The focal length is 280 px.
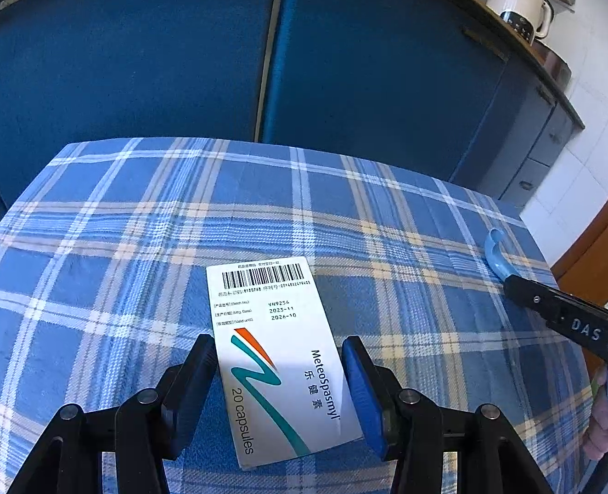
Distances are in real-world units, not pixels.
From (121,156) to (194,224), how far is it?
11.9cm

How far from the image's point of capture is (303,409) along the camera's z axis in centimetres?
9.4

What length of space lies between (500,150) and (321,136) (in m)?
0.546

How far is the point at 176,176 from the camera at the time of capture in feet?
0.625

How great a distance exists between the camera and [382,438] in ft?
0.203

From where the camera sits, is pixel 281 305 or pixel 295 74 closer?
pixel 281 305

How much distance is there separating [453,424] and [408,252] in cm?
13.7

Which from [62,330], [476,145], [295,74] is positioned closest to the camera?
[62,330]

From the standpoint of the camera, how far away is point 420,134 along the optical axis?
1.480 ft

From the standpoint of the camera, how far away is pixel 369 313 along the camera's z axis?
0.483 ft

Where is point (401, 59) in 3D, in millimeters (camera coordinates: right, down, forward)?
(142, -266, 321)

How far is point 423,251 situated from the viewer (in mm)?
194

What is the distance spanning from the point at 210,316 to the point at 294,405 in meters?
0.060

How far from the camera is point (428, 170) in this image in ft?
1.769

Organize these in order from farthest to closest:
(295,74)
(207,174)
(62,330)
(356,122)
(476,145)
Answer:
(476,145) → (356,122) → (295,74) → (207,174) → (62,330)

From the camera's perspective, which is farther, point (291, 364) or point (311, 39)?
point (311, 39)

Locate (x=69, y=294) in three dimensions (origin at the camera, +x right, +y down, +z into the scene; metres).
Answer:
(-0.128, 0.024, 0.115)

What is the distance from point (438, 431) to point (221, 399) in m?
0.087

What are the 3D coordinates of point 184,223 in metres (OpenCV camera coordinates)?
(-0.073, -0.016, 0.163)

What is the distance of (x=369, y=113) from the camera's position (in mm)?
381

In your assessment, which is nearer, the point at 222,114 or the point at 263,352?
the point at 263,352

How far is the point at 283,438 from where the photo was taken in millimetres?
87

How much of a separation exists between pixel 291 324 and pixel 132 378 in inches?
3.02
